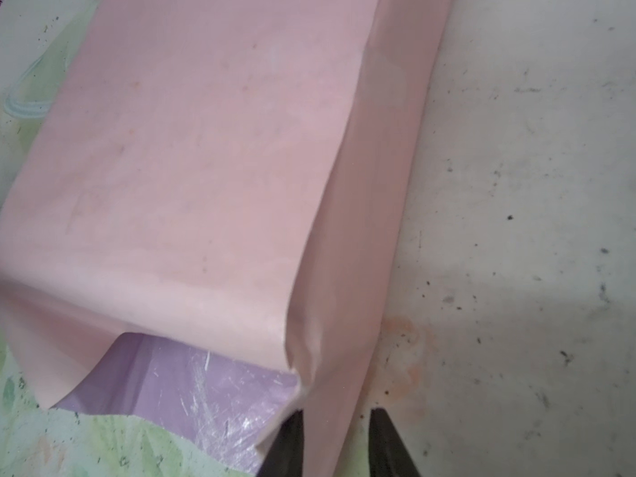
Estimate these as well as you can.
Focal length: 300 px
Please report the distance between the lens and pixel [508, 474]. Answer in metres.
0.100 metres.
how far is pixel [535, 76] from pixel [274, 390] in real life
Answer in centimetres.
18.5 centimetres.
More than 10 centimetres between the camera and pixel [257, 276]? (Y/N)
N.
